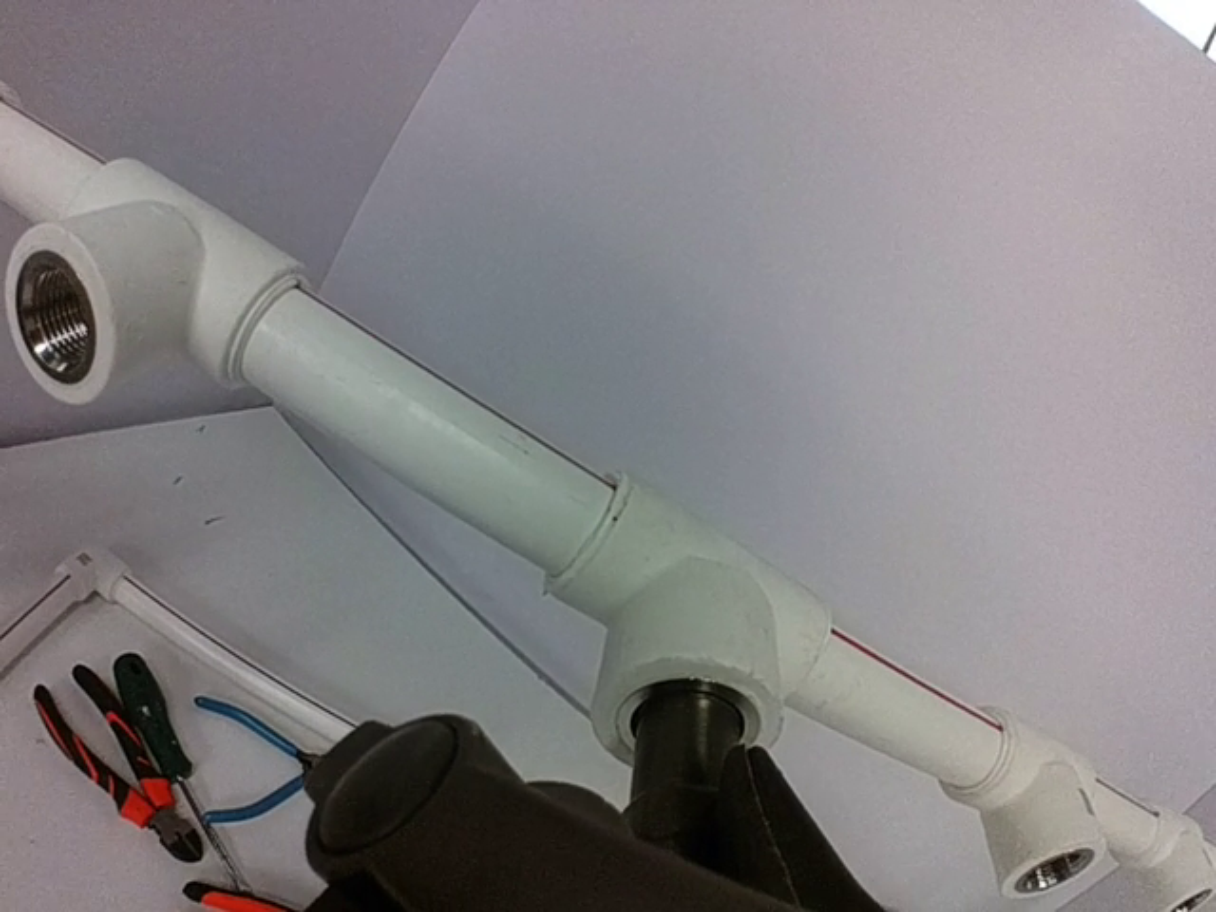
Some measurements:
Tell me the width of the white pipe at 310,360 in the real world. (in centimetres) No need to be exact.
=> 2 cm
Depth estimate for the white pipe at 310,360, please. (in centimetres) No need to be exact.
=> 12 cm
